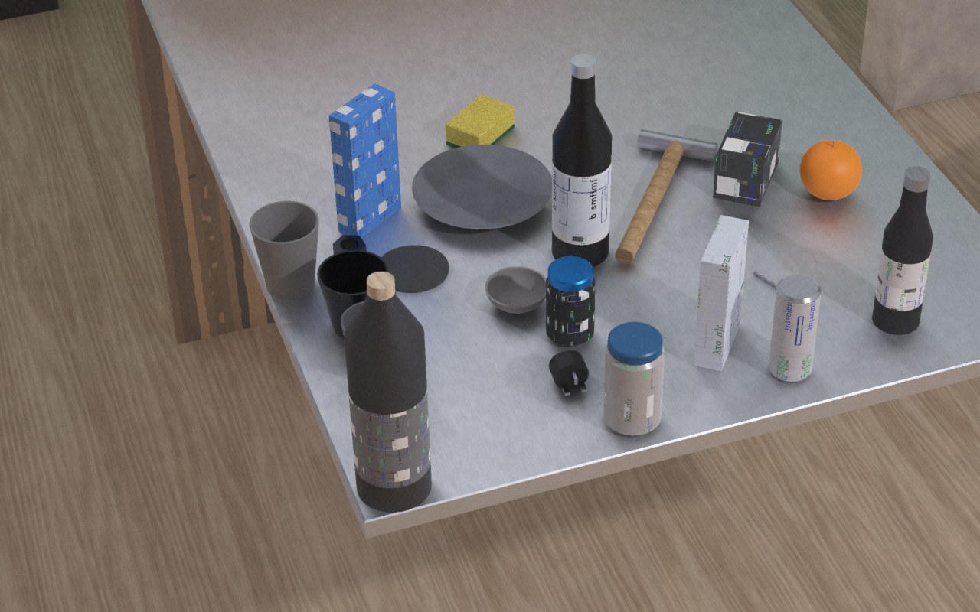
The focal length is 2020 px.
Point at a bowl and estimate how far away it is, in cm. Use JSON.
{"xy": [516, 289], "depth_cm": 262.7}
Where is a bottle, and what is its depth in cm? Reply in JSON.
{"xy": [904, 258], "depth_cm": 247.5}
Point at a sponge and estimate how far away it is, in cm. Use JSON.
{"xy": [480, 123], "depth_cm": 285.7}
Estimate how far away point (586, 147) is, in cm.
254.2
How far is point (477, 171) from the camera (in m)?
2.823
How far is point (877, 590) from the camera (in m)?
3.371
